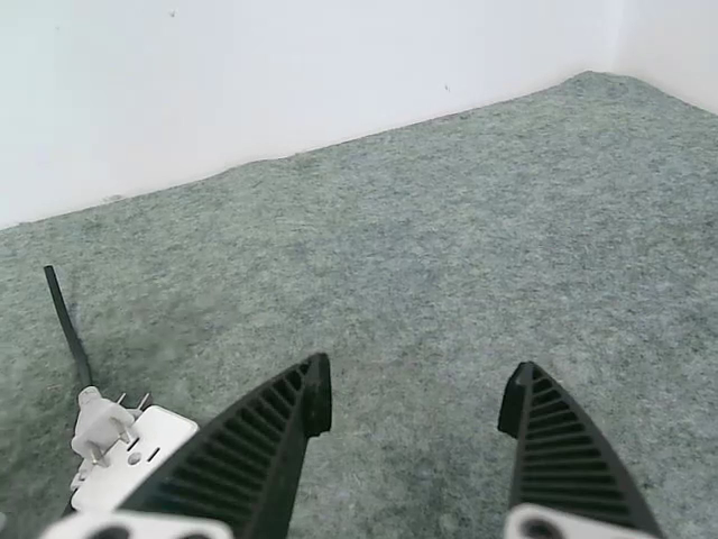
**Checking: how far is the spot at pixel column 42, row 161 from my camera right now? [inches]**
15 inches

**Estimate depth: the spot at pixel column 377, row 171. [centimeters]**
41 centimeters

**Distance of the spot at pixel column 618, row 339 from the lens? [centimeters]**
26 centimeters

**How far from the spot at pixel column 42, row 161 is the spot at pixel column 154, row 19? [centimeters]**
14 centimeters

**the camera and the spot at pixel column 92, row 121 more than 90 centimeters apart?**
no

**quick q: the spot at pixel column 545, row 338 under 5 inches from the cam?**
no

